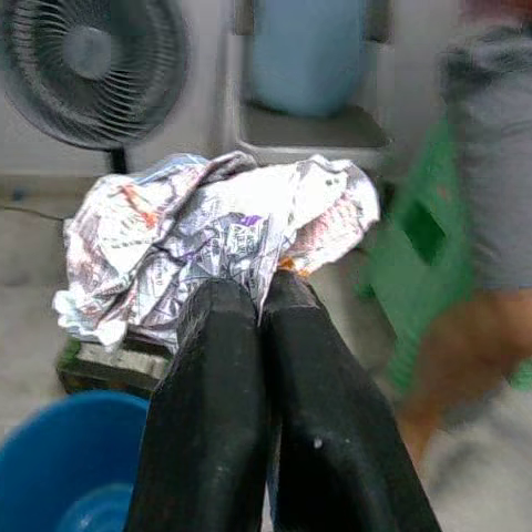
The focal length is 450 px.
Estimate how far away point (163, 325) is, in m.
0.12
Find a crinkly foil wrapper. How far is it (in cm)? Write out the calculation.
Pixel: (206, 238)
Edge pixels: (68, 285), (376, 193)
Size in the image = sqrt((376 - 68)**2 + (285 - 193)**2) = 321 px
Physical size ~ 8.2 cm
Distance from the camera = focal length * physical size / size in the image = 450 * 8.2 / 321 = 11.5 cm
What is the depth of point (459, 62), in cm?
69.2
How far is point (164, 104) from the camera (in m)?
0.62
